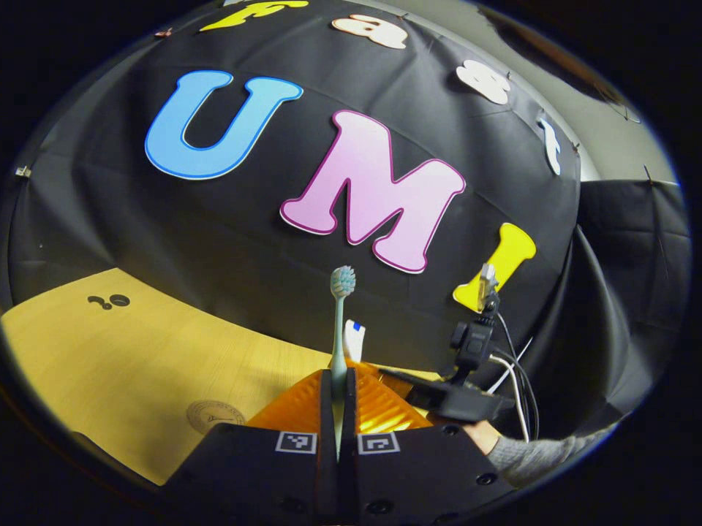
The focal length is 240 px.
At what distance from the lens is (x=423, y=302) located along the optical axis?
577 mm

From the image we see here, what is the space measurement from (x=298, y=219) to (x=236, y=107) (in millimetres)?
317

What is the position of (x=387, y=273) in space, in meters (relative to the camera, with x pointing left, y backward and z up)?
(-0.083, -0.527, -0.027)

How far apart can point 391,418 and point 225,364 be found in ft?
1.501

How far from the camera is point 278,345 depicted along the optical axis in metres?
0.559

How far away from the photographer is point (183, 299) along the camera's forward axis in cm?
50.0

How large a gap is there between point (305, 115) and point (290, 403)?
51.2cm

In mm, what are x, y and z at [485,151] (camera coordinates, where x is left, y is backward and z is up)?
(-366, -485, 340)

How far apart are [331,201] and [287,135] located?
7.20 inches

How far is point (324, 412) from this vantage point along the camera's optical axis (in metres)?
0.080

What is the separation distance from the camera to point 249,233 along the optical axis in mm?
443

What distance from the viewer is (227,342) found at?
1.523 ft

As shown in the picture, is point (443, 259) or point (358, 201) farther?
point (443, 259)

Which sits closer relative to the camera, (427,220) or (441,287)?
(427,220)

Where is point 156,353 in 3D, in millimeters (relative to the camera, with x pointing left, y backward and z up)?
(359, -288, -189)

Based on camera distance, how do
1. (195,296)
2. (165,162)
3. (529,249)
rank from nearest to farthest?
(165,162), (195,296), (529,249)

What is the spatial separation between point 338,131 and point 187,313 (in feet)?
1.962

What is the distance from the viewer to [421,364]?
2.247ft

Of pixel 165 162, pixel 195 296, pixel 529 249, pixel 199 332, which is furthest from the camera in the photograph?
pixel 529 249

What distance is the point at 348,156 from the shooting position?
0.425m

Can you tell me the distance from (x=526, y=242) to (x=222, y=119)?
0.872 metres

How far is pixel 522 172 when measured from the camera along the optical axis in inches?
20.28
